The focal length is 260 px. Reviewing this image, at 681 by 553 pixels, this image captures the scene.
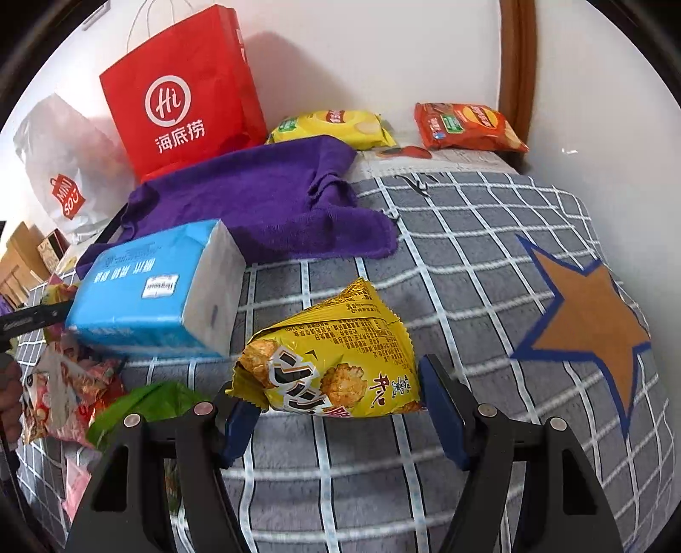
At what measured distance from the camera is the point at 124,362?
0.15 m

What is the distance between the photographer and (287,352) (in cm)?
7.9

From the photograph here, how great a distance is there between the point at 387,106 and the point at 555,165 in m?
0.32

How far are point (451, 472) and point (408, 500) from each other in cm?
2.5

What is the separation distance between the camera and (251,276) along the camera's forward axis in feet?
0.65

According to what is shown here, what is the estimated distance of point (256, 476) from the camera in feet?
0.35

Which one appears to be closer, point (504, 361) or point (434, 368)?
point (434, 368)

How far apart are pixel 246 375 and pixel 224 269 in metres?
0.10

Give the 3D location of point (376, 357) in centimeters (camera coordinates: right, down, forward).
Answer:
(1.1, 2.4, 9.0)

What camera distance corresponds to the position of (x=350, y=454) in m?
0.12

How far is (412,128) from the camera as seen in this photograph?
413mm

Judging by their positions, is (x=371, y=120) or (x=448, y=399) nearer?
(x=448, y=399)

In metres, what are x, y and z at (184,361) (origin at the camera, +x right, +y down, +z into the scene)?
(-0.113, 0.051, 0.154)

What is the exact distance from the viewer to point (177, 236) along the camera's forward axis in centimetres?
15.0

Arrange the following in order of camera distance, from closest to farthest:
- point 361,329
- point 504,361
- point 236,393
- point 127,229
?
point 236,393
point 361,329
point 504,361
point 127,229

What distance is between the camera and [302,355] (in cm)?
8.1

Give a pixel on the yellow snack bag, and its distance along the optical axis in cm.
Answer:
(336, 362), 8.4 cm

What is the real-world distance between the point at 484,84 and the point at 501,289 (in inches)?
18.01
